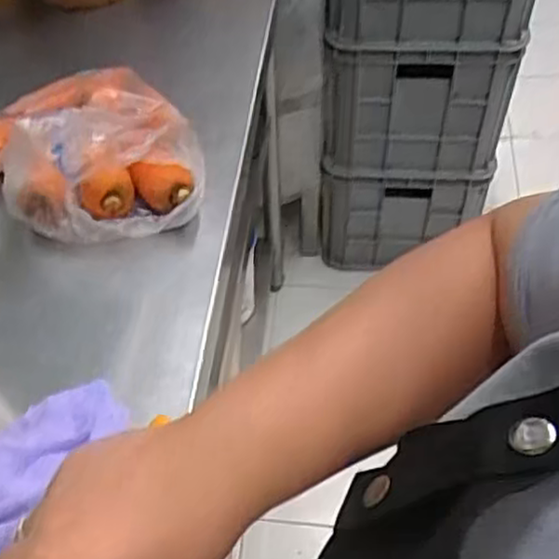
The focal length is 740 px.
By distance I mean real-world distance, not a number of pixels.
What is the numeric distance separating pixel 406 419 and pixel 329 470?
0.045m

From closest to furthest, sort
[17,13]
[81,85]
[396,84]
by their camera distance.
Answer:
[81,85], [17,13], [396,84]

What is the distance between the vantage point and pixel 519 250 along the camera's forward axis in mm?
358

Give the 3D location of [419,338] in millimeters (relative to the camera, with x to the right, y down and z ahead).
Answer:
(67, 29, 356)

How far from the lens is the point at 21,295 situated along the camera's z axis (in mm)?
659

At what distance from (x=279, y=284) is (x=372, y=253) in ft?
0.770

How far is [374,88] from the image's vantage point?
1.434 metres

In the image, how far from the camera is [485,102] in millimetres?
1471

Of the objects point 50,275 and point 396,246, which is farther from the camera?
point 396,246

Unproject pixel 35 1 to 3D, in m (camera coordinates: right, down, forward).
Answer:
(-0.315, -0.357, 0.979)

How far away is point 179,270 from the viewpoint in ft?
2.233

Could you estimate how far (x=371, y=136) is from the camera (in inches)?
59.63

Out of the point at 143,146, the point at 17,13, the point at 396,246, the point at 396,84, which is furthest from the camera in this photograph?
the point at 396,246

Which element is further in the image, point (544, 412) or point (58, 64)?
point (58, 64)

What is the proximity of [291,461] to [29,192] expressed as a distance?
446 millimetres

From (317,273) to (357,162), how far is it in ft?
1.020

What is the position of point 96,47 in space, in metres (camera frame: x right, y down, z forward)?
(-0.257, -0.322, 1.057)

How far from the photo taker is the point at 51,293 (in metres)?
0.662

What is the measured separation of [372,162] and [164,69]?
53.4cm

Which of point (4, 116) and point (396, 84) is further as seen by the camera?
point (396, 84)

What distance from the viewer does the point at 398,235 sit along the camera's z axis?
1.730 m

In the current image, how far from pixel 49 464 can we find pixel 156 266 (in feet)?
0.731

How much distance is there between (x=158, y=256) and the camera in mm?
684
